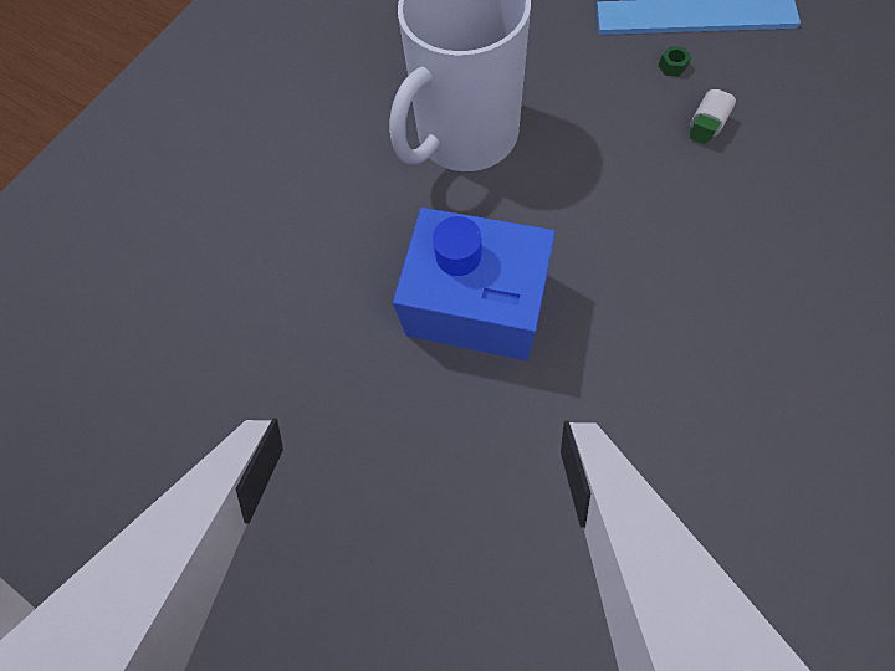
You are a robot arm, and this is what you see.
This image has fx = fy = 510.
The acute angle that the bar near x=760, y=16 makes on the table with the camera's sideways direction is 2°.
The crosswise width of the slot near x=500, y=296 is 0.007 m.
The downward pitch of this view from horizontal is 70°.
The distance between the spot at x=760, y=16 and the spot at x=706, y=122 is 0.132 m.
